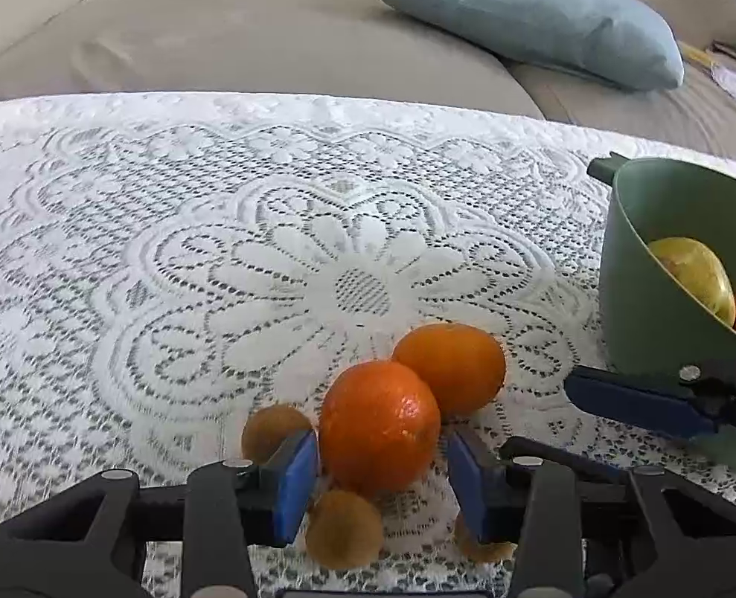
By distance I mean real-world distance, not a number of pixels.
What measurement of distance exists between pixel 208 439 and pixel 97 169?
23.6cm

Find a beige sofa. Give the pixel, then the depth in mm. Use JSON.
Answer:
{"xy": [233, 4], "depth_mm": 698}

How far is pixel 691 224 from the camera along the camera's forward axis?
29.8 centimetres

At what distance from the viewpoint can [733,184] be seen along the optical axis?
289 mm

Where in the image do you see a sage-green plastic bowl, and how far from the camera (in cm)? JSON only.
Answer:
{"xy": [635, 272], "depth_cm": 20.6}

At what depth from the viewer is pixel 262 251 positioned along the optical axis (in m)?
0.298

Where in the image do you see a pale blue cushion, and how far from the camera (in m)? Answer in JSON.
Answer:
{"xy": [530, 19], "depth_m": 0.656}

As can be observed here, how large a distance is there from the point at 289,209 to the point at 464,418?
175mm

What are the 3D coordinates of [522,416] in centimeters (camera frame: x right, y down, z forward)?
(6.7, 5.1, 23.3)

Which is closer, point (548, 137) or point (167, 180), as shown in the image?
point (167, 180)

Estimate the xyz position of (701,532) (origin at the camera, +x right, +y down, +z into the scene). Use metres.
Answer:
(0.054, 0.038, 0.073)

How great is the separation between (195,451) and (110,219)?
17.1cm

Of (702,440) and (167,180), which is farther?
(167,180)

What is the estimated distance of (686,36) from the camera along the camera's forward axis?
3.912ft

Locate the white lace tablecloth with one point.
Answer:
[84, 257]

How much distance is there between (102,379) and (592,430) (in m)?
0.216

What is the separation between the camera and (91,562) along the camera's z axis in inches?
2.44

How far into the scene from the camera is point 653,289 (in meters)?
0.195

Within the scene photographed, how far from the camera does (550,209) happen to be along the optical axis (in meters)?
0.384

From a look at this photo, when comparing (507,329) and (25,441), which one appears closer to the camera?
(25,441)

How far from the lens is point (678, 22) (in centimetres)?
117.1
